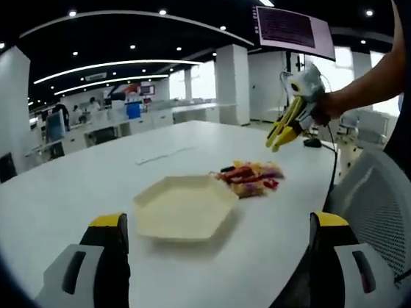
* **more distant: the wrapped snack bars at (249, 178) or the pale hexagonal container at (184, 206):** wrapped snack bars
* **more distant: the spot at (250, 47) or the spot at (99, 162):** spot at (250, 47)
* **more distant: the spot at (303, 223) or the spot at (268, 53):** spot at (268, 53)
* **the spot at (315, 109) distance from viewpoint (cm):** 26
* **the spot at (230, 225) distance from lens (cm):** 27
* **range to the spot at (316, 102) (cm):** 26
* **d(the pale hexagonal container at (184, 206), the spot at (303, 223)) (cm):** 25
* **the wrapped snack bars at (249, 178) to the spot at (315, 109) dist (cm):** 24
